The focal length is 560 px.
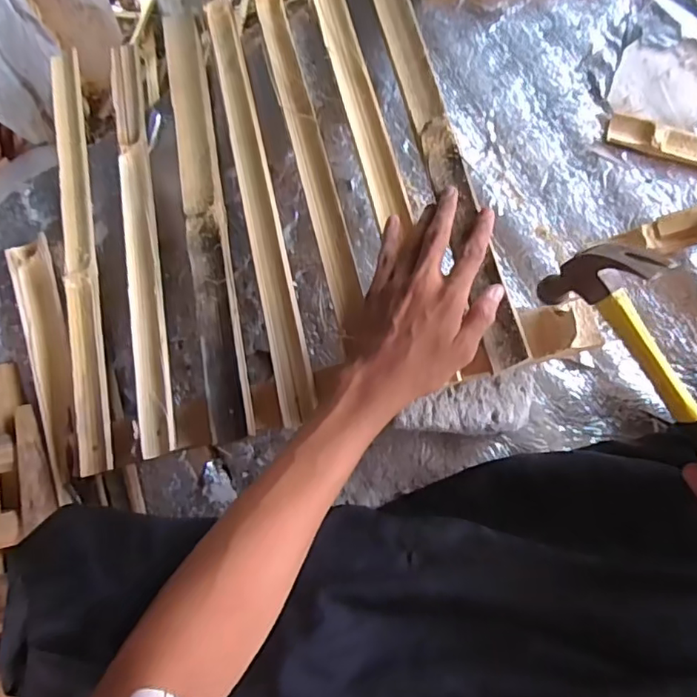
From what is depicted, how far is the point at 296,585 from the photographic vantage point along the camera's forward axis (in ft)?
1.370

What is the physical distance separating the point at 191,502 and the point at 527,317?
0.390m

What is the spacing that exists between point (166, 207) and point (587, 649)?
1.888ft

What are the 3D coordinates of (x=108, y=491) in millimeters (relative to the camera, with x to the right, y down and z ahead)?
(-254, 151, 589)

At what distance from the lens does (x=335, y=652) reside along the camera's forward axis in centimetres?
40.2

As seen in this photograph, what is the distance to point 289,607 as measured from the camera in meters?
0.409

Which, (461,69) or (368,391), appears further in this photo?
(461,69)

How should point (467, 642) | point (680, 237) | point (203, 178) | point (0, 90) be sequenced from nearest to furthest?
1. point (467, 642)
2. point (680, 237)
3. point (203, 178)
4. point (0, 90)

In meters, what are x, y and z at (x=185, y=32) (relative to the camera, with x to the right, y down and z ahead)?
(-0.193, -0.374, 0.665)

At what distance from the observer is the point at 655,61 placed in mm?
580

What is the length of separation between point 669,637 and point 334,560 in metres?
0.242

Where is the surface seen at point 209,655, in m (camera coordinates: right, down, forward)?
(-0.089, 0.196, 0.357)

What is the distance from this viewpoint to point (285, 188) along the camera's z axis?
616 millimetres

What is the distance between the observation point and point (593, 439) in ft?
1.877

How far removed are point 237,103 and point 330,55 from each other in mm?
114

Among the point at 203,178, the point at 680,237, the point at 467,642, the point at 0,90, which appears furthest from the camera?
the point at 0,90

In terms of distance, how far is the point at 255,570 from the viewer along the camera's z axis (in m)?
0.385

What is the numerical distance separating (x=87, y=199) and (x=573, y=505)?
1.972ft

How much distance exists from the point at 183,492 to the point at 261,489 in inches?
9.16

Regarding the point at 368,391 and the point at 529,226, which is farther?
the point at 529,226

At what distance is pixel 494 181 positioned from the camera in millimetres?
598

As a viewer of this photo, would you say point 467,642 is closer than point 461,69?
Yes

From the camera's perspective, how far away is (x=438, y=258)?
48.5 centimetres
